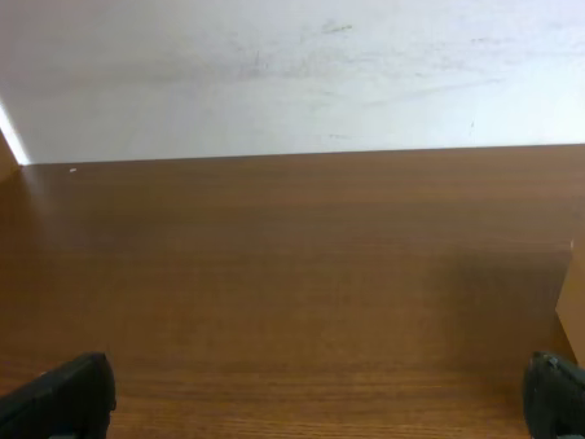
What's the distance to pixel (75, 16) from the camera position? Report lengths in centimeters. 58.3 cm
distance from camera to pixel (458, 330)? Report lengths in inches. 12.3 in
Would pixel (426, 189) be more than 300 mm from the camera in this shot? Yes
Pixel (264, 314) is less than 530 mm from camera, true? Yes
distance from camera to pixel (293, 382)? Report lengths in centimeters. 29.4 cm
